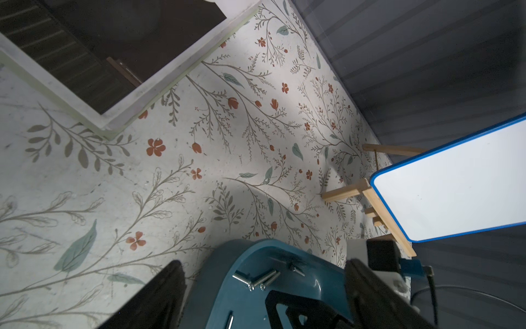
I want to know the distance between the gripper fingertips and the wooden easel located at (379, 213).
The wooden easel located at (379, 213) is 270 mm away.
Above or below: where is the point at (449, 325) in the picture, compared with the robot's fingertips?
The point at (449, 325) appears below the robot's fingertips in the picture.
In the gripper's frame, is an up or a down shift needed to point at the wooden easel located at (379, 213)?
In the gripper's frame, pointing straight at the wooden easel located at (379, 213) requires the gripper to move down.
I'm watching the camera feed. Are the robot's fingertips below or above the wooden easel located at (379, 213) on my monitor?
The robot's fingertips appear below the wooden easel located at (379, 213) in the picture.
